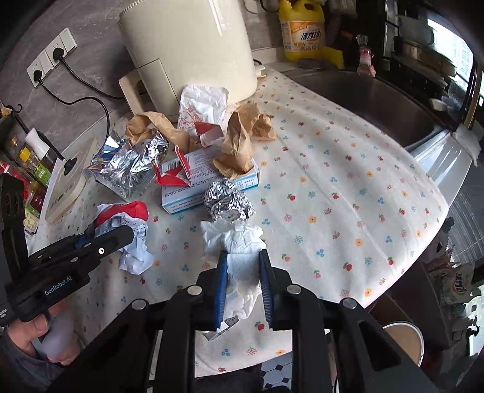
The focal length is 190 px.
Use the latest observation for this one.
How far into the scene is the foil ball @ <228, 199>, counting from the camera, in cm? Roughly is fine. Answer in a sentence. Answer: Along the camera's viewing axis, the foil ball @ <228, 199> is 15 centimetres out.
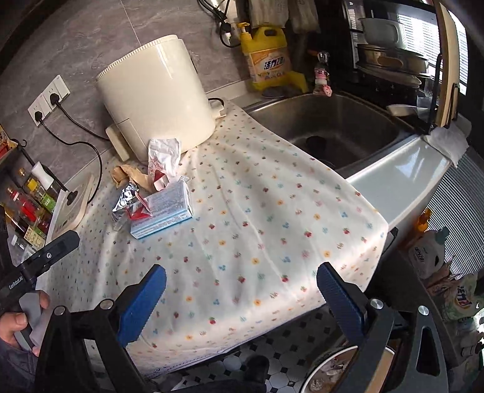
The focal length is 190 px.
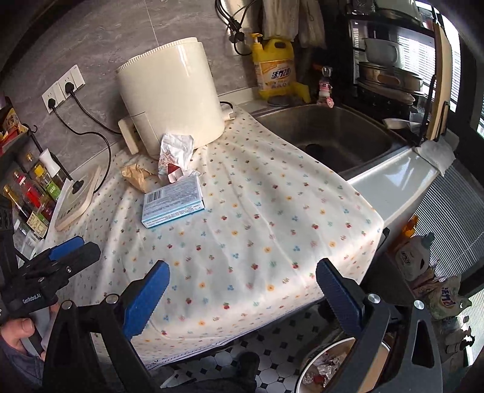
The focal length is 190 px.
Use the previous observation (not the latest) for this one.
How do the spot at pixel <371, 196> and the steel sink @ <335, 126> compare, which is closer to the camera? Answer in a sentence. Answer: Looking at the spot at pixel <371, 196> and the steel sink @ <335, 126>, the camera sits closer to the spot at pixel <371, 196>.
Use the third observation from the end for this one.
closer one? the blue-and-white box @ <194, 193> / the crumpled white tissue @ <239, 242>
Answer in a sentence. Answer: The nearer to the camera, of the blue-and-white box @ <194, 193> and the crumpled white tissue @ <239, 242>, is the crumpled white tissue.
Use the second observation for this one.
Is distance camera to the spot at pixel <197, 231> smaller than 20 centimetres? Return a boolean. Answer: false
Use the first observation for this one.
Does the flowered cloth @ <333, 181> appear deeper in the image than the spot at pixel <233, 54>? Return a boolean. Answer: false
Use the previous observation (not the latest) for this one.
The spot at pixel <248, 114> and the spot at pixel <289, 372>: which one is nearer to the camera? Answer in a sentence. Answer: Looking at the spot at pixel <248, 114> and the spot at pixel <289, 372>, what sits nearer the lens is the spot at pixel <248, 114>.
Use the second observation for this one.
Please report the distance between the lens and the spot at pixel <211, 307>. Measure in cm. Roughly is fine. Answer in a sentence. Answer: The spot at pixel <211, 307> has a depth from the camera of 18 centimetres.
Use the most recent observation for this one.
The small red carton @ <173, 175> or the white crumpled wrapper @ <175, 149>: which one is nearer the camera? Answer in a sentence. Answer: Weighing the small red carton @ <173, 175> against the white crumpled wrapper @ <175, 149> for camera distance, the nearer is the small red carton.
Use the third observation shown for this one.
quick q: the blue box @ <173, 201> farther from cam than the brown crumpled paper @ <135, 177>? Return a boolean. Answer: false
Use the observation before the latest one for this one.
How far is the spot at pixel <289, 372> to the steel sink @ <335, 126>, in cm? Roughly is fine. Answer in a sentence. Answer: Between the spot at pixel <289, 372> and the steel sink @ <335, 126>, the distance is 112 centimetres.
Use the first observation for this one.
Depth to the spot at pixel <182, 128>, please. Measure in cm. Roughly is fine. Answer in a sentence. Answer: The camera sees the spot at pixel <182, 128> at a depth of 24 centimetres.
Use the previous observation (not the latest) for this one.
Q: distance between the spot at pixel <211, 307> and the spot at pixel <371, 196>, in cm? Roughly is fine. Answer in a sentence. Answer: The estimated distance from the spot at pixel <371, 196> to the spot at pixel <211, 307> is 24 centimetres.
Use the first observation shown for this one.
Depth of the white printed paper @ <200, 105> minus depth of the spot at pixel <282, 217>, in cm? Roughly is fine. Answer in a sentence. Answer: Depth-wise, the white printed paper @ <200, 105> exceeds the spot at pixel <282, 217> by 6 centimetres.
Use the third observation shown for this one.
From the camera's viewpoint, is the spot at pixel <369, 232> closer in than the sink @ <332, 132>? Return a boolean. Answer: true
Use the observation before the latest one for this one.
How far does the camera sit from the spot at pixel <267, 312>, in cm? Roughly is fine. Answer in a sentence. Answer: From where the picture was taken, the spot at pixel <267, 312> is about 17 centimetres away.
